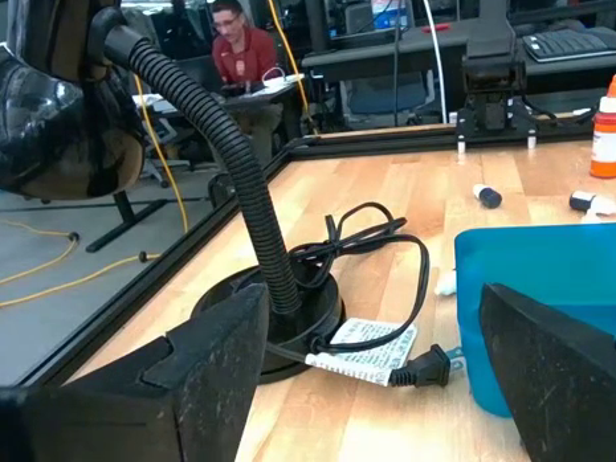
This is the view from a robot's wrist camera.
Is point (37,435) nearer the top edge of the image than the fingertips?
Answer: no
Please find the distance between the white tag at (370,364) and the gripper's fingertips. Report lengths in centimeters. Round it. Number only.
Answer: 19
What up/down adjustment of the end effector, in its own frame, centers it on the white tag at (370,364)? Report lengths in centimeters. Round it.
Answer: 13 down
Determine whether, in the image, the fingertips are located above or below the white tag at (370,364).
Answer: above
